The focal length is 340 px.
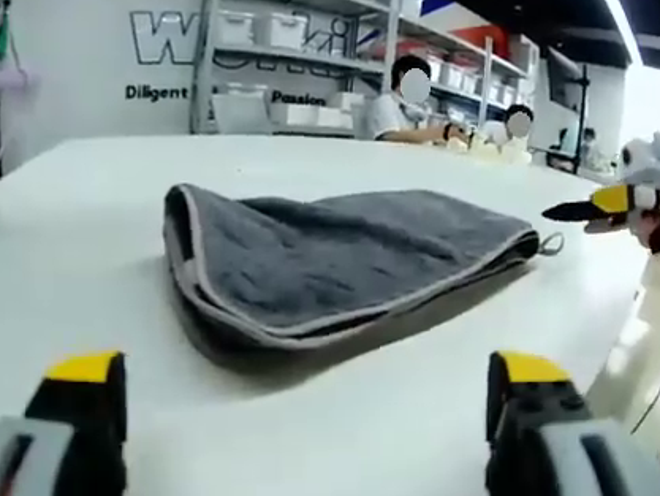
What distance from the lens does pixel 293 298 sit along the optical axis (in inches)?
7.61

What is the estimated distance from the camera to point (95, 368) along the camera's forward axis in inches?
3.27

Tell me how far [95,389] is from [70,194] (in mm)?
454

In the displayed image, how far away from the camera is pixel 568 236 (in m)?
0.436

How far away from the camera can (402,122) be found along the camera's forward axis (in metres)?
1.758

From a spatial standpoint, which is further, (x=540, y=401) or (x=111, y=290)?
(x=111, y=290)

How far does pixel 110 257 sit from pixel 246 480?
0.761 ft

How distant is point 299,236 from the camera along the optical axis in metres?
0.262

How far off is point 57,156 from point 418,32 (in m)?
3.359

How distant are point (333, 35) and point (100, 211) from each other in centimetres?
311.7

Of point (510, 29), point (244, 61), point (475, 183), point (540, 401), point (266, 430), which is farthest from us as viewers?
point (510, 29)

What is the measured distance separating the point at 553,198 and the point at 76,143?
136.8cm

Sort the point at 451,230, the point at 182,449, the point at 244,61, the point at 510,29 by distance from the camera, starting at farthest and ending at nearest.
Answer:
the point at 510,29 > the point at 244,61 > the point at 451,230 > the point at 182,449

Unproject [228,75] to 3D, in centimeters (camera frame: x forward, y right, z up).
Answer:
(242.5, -85.5, 142.6)

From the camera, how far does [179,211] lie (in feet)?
0.756

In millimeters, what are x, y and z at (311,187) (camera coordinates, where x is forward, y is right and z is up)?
(538, -31, 98)

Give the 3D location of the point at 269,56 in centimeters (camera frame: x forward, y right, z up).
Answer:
(250.1, -52.2, 164.2)

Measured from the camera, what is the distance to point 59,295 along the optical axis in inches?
7.35

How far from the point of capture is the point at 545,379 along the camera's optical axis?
0.275 feet

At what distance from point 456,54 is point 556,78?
2509 millimetres

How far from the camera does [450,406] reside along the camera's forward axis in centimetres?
15.7

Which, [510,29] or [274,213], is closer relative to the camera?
[274,213]

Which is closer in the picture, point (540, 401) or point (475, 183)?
point (540, 401)
